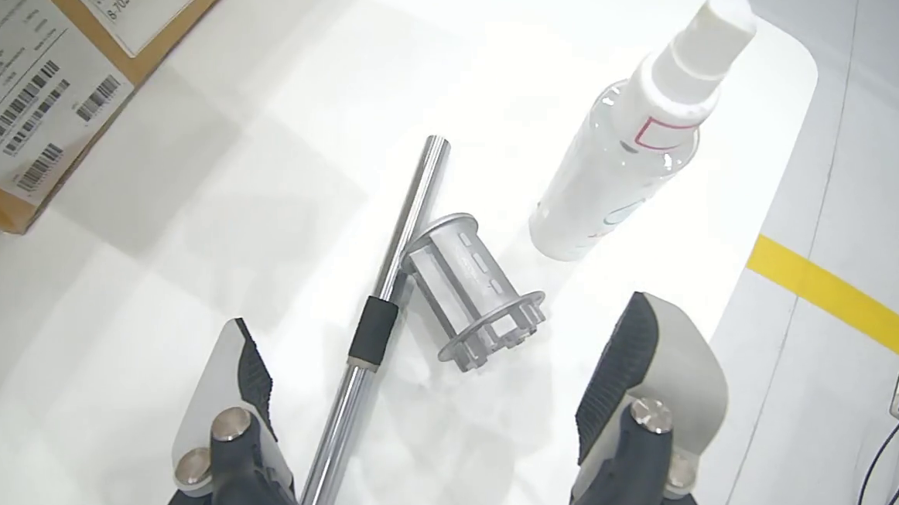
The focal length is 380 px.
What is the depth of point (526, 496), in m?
0.19
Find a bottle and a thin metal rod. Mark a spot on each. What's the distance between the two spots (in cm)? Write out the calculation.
Bottle: at (637, 135), depth ≈ 11.3 cm
Thin metal rod: at (324, 478), depth ≈ 19.2 cm
Offset in the image plane ≈ 19.0 cm
Depth offset = 19.2 − 11.3 = 7.9 cm
Straight-line distance = √(offset in the image plane² + depth offset²) = √(19.0² + 7.9²) = 20.6 cm
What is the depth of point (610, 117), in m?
0.12
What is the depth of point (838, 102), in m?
0.96
